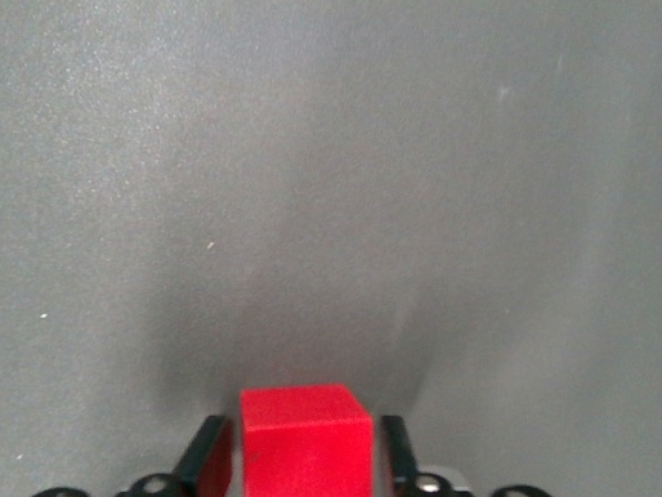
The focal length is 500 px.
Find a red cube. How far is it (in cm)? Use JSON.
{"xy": [307, 469], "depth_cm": 12.7}
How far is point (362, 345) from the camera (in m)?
0.162
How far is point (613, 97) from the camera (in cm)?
17.4
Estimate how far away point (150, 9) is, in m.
0.144
